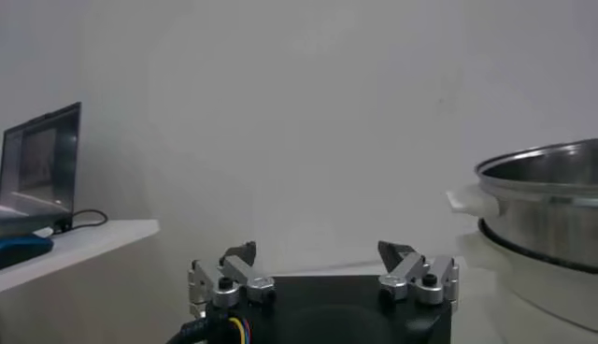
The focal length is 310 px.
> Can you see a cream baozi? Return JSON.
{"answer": false}
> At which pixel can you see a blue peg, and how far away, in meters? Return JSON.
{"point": null, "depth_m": null}
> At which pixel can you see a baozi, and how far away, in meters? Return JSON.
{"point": null, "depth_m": null}
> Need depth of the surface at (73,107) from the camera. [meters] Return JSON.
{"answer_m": 0.667}
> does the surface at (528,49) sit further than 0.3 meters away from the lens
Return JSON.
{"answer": true}
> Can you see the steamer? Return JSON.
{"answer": true}
